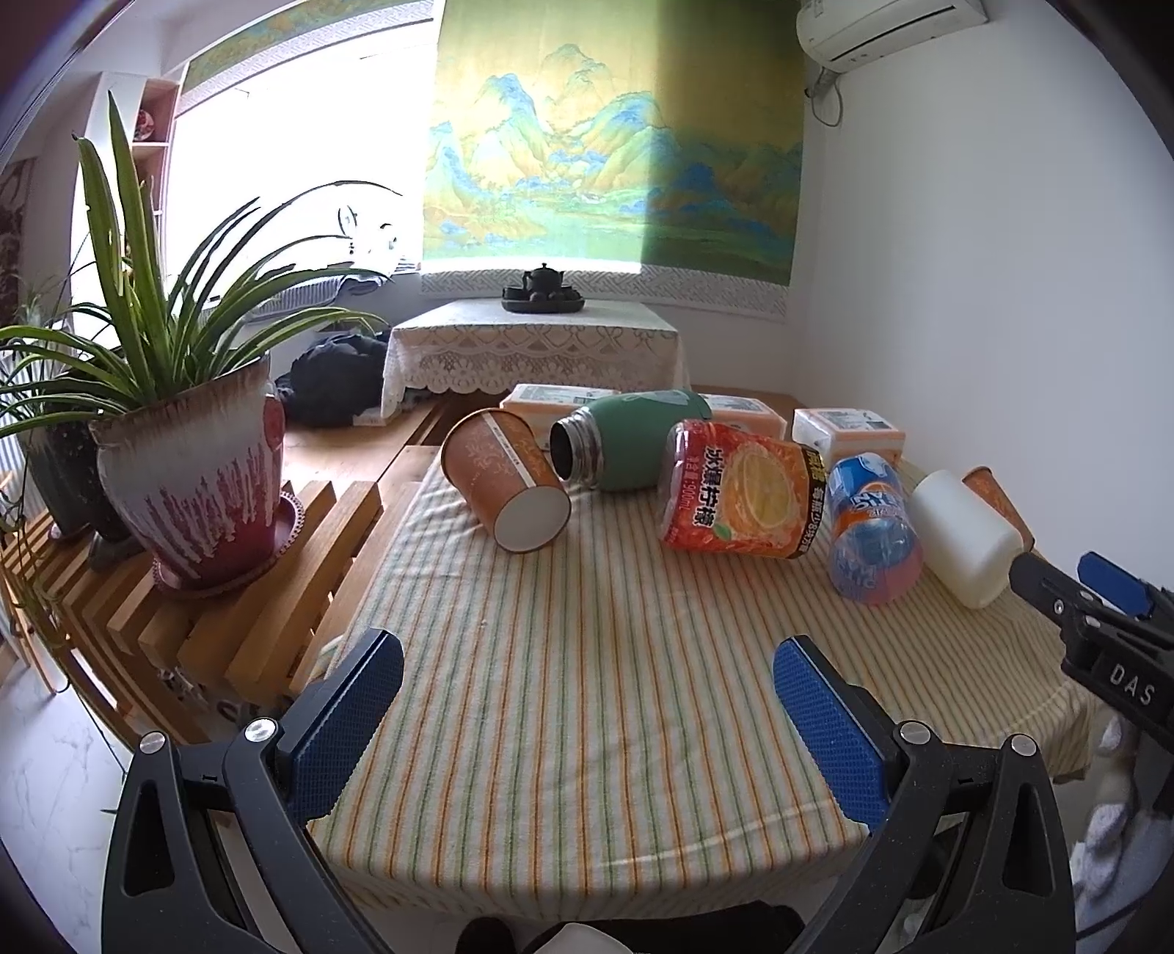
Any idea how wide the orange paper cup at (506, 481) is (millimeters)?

59

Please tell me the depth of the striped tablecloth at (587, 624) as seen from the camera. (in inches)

9.5

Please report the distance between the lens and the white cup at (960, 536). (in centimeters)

24.4

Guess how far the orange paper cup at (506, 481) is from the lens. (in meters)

0.268

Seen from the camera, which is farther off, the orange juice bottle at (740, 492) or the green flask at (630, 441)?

green flask

